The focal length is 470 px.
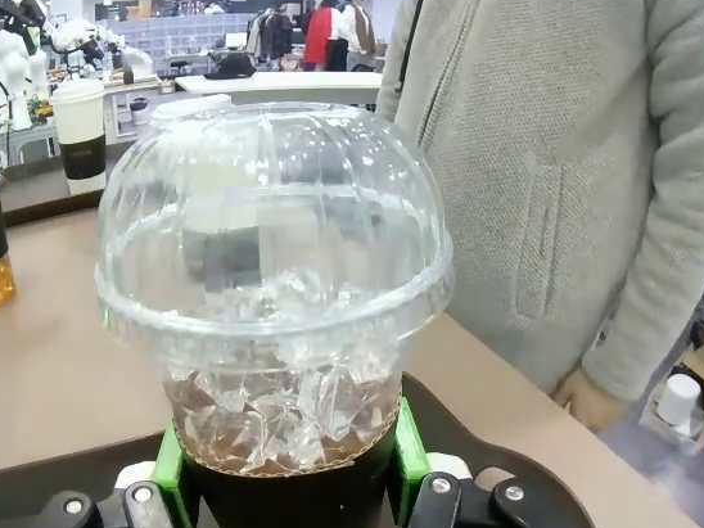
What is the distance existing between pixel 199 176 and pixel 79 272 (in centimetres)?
45.9

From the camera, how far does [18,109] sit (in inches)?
73.32

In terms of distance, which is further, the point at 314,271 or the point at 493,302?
the point at 493,302

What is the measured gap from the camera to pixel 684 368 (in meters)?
1.49

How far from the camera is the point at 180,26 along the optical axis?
16.499 ft

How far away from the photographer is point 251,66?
2.07 meters

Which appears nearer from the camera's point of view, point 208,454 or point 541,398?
point 208,454

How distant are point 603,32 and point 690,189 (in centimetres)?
13.8

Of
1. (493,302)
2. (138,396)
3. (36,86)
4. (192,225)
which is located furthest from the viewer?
(36,86)

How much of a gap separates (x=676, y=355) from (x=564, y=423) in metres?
2.04

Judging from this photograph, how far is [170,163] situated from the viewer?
0.273ft

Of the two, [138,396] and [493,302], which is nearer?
[138,396]

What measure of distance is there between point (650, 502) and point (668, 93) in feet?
0.98

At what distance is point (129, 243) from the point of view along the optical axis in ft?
0.27

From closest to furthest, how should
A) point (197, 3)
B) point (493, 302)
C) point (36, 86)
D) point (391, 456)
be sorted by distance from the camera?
1. point (391, 456)
2. point (493, 302)
3. point (36, 86)
4. point (197, 3)

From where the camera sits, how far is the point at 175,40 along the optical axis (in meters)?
5.07

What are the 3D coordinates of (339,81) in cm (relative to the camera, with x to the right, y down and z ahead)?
(-5.5, -87.0, 210.4)

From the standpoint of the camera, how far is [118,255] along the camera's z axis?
0.08 meters

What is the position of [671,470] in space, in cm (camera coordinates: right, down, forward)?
(112.0, 70.6, 123.1)

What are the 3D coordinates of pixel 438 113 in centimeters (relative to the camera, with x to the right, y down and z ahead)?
(8.4, -14.5, 42.9)

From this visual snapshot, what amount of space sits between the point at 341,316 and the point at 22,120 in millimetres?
2549

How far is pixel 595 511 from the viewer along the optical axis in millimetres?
236

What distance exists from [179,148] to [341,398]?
0.06 m
